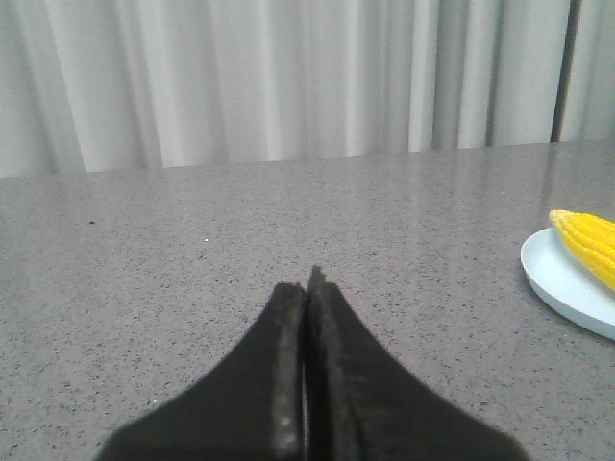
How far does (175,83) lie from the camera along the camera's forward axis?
725mm

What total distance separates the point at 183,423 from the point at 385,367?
35 mm

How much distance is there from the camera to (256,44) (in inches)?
28.28

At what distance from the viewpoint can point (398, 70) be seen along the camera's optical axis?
755 mm

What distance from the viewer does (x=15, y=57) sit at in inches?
28.17

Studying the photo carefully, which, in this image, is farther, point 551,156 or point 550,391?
point 551,156

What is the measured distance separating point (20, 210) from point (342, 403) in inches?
27.14

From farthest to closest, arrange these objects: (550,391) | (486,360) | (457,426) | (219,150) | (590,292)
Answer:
1. (219,150)
2. (590,292)
3. (486,360)
4. (550,391)
5. (457,426)

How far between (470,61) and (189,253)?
21.05 inches

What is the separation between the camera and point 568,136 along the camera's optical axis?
2.665 feet

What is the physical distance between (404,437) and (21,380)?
36.9 centimetres

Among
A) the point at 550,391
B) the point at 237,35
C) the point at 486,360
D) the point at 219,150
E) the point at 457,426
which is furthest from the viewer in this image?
the point at 219,150

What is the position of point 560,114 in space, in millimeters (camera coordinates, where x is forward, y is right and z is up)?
(801, 425, 159)

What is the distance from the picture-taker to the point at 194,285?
44.5 centimetres

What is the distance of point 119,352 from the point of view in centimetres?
36.5

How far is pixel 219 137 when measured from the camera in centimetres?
78.7

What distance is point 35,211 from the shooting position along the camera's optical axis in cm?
63.2

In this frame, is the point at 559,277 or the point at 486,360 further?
the point at 559,277

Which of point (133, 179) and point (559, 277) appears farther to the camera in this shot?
point (133, 179)

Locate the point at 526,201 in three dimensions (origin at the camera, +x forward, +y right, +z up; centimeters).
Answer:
(58.5, 26.9, 1.0)

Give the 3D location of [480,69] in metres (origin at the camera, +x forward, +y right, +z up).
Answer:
(0.755, 0.275, 0.222)

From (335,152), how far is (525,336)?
49.6 centimetres

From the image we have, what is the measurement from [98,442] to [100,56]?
1.947ft
